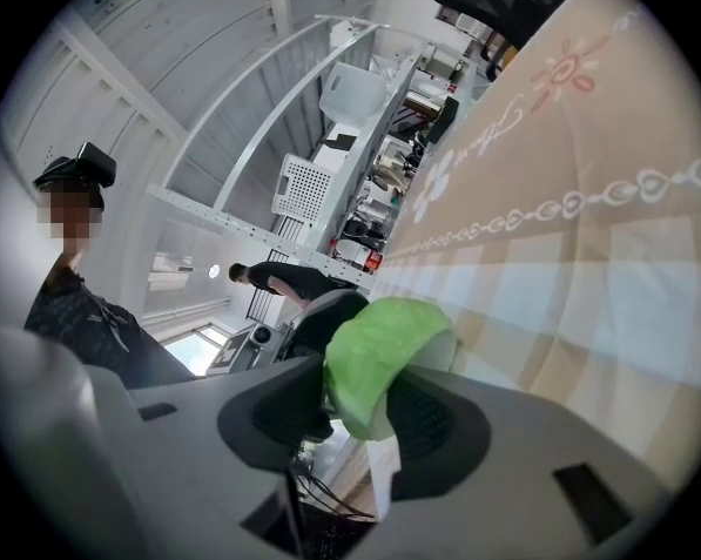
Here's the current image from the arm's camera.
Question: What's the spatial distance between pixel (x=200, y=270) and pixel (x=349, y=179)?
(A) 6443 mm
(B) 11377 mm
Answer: A

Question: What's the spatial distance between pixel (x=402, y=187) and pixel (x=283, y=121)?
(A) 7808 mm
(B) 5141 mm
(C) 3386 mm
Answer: C

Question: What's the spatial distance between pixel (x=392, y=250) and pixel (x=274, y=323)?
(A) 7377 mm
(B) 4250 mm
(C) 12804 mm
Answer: A

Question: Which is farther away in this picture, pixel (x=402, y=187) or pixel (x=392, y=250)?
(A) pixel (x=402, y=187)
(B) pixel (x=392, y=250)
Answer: A

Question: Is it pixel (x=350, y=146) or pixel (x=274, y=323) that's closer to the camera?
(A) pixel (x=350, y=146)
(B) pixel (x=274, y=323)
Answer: A

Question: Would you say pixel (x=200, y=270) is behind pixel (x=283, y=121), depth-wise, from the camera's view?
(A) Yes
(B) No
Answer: A

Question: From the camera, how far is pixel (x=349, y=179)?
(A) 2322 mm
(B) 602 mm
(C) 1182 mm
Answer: B

